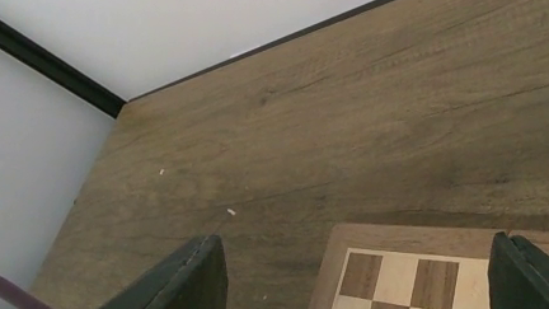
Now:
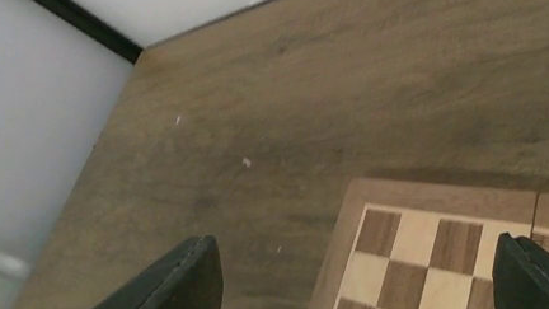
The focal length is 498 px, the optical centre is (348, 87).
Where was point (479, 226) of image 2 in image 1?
[456, 265]
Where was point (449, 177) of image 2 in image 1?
[426, 219]
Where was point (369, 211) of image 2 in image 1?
[351, 255]
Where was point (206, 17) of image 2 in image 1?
[189, 70]
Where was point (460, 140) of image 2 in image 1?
[436, 183]
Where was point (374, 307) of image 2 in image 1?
out of view
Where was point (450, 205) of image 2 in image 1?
[428, 245]
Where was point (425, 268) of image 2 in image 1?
[406, 308]
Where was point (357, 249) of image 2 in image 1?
[341, 293]
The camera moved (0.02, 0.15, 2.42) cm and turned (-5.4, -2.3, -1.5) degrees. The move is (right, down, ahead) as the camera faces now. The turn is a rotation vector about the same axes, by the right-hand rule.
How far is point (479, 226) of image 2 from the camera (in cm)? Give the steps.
Match in image 1: (456, 265)
Lens distortion: small
Without the rotation = (456, 265) rotated by (5.4, 2.3, 1.5) degrees = (470, 218)
Disparity in x = 470 − 479 = -9 px, too small to triangulate
Depth ≈ 29.6 cm
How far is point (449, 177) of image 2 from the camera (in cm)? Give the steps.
Match in image 1: (426, 219)
Lens distortion: small
Without the rotation = (426, 219) rotated by (5.4, 2.3, 1.5) degrees = (442, 173)
Disparity in x = 442 − 449 = -7 px, too small to triangulate
Depth ≈ 35.7 cm
